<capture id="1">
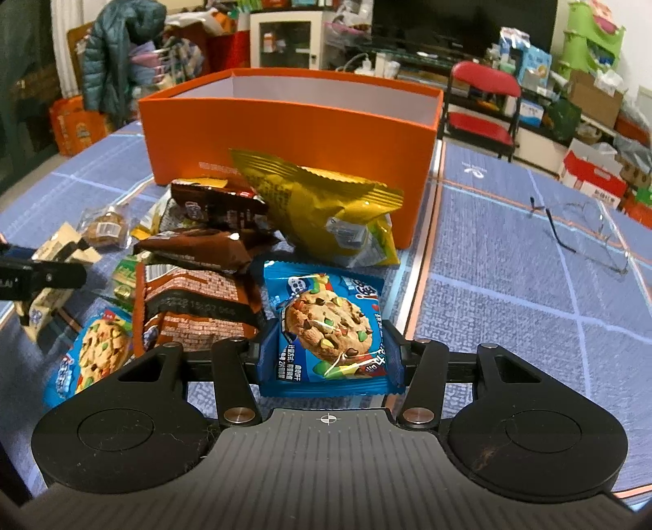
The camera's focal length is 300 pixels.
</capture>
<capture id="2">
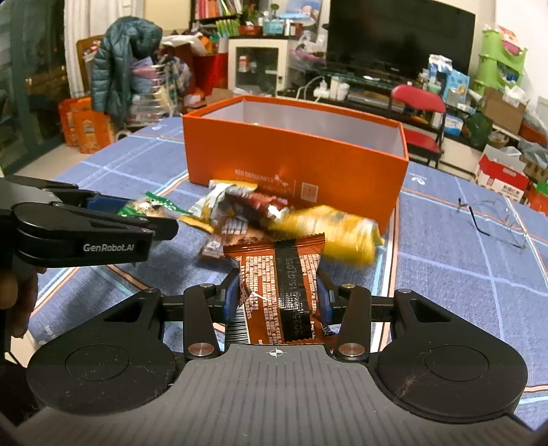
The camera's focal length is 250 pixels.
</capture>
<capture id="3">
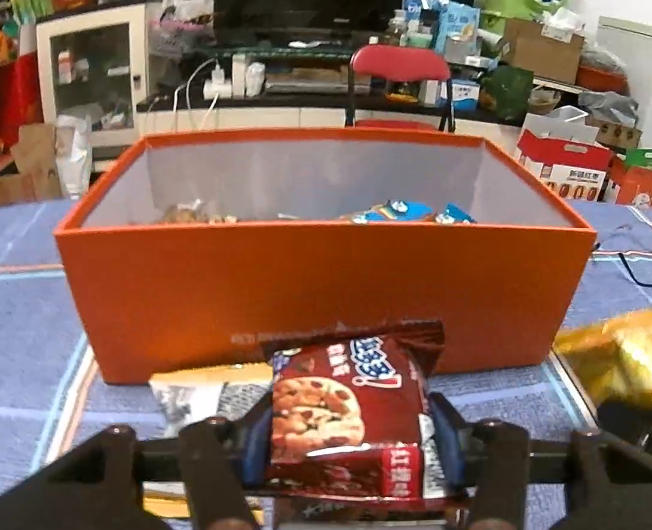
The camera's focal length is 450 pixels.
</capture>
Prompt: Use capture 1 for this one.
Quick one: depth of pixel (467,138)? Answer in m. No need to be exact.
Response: 0.98 m.

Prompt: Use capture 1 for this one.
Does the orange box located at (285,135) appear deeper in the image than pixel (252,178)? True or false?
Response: True.

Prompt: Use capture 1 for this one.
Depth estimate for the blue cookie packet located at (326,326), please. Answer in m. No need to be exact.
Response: 0.13 m.

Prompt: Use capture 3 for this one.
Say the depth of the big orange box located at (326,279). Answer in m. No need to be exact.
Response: 0.21 m.

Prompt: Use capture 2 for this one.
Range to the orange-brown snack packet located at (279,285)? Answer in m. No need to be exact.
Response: 0.12 m.

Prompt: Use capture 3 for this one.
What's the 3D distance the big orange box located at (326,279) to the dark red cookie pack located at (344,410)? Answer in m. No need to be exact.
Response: 0.09 m.

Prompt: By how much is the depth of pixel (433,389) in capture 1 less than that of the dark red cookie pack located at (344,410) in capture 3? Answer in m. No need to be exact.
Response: 0.06 m.

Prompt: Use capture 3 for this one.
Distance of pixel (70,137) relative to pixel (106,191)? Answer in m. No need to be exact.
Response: 1.36 m.

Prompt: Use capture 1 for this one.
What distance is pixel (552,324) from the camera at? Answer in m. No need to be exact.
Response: 0.19 m.

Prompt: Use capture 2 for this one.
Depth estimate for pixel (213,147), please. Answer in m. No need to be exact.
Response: 0.31 m.

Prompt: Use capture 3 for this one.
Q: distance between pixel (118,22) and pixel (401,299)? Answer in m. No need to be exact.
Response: 1.61 m.

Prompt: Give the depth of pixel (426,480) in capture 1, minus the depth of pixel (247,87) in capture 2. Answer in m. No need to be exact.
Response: -1.71 m.

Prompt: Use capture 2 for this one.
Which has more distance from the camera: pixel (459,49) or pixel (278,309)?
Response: Pixel (459,49).

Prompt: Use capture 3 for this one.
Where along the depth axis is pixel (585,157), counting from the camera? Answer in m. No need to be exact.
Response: 1.36 m.

